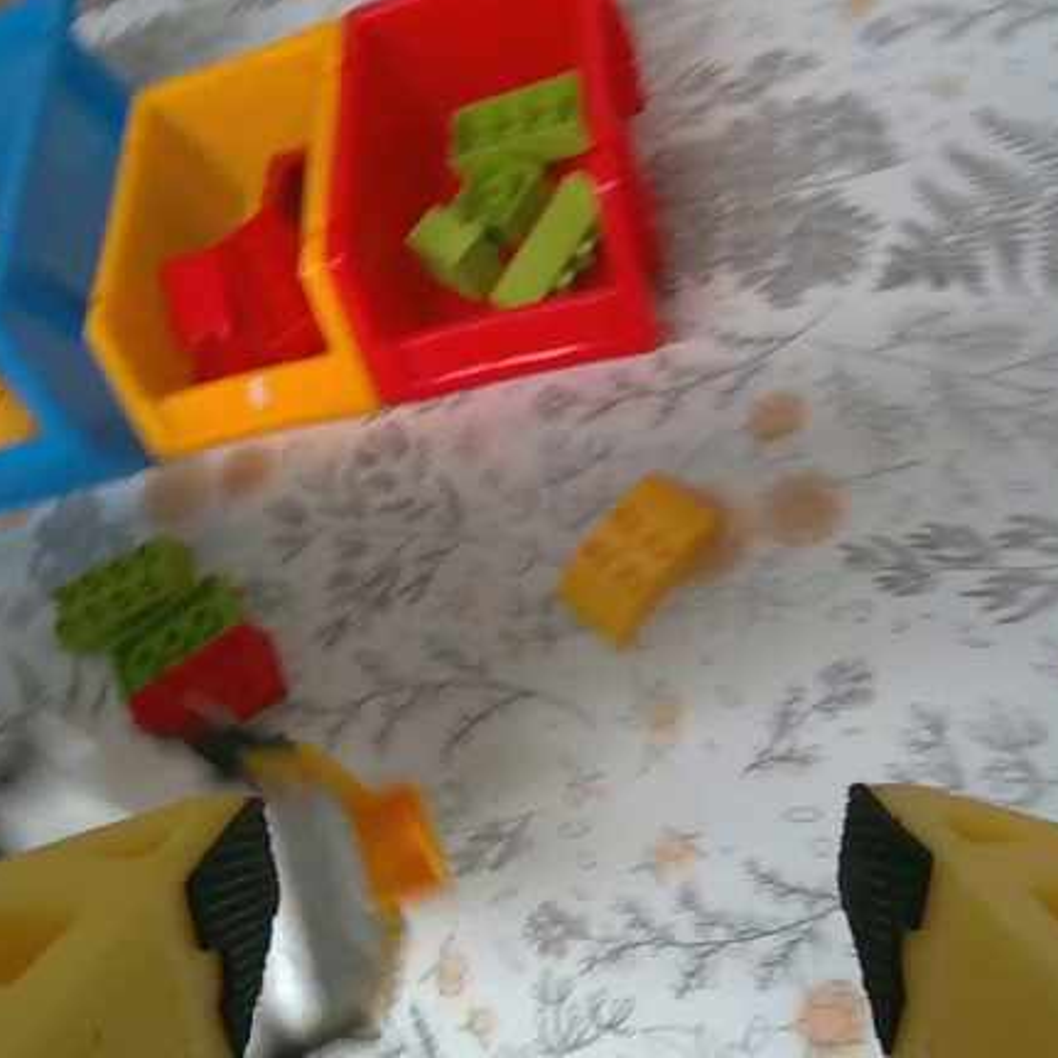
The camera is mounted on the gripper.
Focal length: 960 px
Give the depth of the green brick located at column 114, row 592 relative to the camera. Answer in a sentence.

The image puts the green brick located at column 114, row 592 at a depth of 0.43 m.

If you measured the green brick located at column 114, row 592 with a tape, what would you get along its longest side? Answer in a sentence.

The estimate for the length of the green brick located at column 114, row 592 is 0.07 m.

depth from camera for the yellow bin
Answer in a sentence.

The yellow bin is at a depth of 0.48 m.

